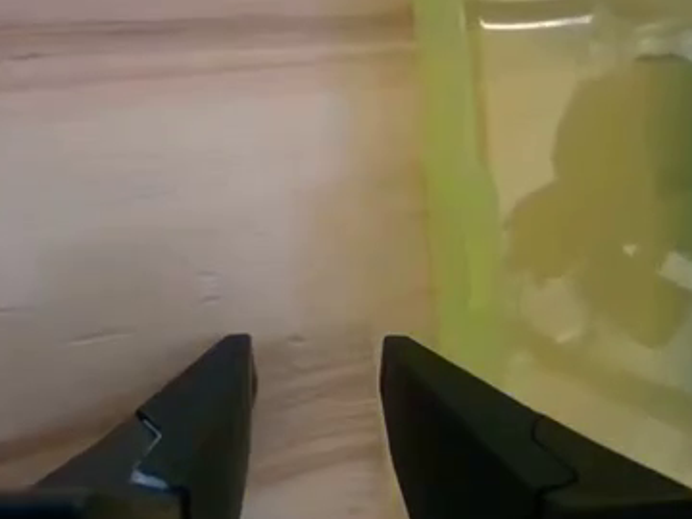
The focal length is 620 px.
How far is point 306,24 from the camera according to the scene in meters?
0.100

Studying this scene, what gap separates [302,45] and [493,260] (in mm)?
66

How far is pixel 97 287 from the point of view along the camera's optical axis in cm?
8.1

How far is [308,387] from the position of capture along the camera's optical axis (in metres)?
0.106

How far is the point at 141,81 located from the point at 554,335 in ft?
0.369

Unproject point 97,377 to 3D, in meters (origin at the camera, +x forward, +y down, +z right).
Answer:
(0.080, 0.016, -0.033)

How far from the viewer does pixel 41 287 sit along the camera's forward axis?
0.075 m

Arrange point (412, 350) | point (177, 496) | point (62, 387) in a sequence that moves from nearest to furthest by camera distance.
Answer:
point (177, 496), point (62, 387), point (412, 350)

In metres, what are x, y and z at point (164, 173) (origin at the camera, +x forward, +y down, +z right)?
(0.088, -0.013, -0.027)

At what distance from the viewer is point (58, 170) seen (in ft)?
0.257

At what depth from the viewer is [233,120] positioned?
3.75 inches

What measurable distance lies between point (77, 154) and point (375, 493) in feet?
0.267

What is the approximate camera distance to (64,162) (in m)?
0.079

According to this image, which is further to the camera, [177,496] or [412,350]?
[412,350]

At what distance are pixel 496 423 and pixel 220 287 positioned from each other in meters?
0.045

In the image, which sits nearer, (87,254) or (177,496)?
(177,496)

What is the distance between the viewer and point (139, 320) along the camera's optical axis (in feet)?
0.286

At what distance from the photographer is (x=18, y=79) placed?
74mm

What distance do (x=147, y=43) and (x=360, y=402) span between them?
7.1 cm

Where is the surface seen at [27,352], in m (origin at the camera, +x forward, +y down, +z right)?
(0.074, 0.012, -0.040)

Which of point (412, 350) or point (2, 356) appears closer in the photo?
point (2, 356)

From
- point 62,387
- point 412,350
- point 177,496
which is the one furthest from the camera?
point 412,350

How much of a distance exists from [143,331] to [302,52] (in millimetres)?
51
